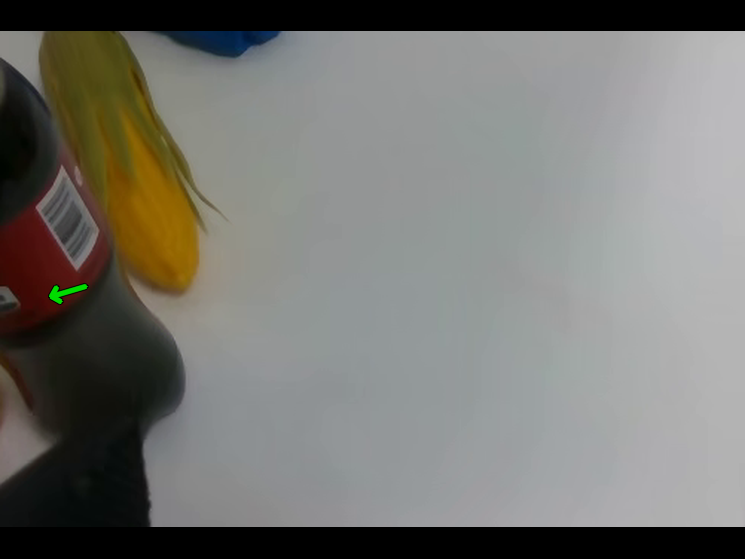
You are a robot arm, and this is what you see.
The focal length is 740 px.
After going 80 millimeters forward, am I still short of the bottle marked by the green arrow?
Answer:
yes
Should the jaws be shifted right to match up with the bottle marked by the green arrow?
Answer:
no
